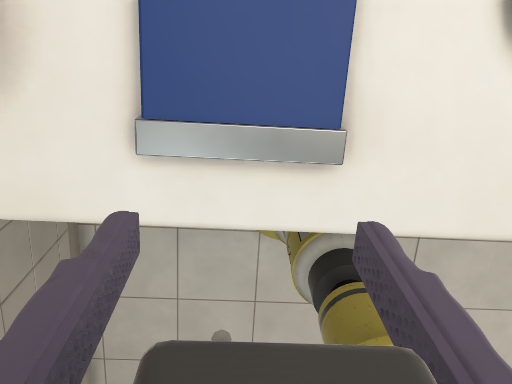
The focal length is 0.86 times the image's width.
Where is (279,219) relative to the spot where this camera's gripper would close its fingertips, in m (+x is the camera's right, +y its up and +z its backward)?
(0.024, -0.008, -0.235)

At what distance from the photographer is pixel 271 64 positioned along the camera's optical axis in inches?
13.30

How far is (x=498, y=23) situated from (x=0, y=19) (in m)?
0.388

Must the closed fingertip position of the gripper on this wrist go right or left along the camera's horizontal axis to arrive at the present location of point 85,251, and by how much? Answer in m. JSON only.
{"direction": "left", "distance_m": 0.048}

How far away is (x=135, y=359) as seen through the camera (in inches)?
59.50

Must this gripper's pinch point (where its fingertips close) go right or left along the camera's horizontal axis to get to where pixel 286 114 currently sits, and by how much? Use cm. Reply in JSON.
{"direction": "right", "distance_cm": 2.7}

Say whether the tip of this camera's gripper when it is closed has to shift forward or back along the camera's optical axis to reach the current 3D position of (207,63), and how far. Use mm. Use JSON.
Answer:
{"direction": "forward", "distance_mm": 168}

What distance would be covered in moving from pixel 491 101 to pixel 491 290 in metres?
1.297

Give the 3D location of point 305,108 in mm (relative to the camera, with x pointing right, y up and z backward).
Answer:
(39, 66, -350)

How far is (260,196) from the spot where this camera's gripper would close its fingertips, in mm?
227

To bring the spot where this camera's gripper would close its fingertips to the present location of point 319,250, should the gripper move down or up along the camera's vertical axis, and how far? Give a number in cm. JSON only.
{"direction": "down", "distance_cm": 7.8}

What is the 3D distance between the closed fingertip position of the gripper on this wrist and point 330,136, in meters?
0.208

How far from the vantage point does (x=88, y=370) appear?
150.3cm

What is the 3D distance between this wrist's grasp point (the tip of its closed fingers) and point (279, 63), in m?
0.206

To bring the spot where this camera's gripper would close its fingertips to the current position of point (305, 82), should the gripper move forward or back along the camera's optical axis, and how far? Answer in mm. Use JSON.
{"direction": "forward", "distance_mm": 175}

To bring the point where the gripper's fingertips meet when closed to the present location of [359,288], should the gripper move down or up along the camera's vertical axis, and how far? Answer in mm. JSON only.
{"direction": "down", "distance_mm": 114}

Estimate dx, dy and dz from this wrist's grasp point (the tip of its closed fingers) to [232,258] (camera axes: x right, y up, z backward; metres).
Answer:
(-0.071, -0.192, -1.223)

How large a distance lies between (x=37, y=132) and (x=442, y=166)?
348 millimetres

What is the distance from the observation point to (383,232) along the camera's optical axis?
15.6 cm

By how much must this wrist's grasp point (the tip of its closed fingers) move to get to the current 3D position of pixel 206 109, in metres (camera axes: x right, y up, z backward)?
(-0.036, 0.082, -0.180)
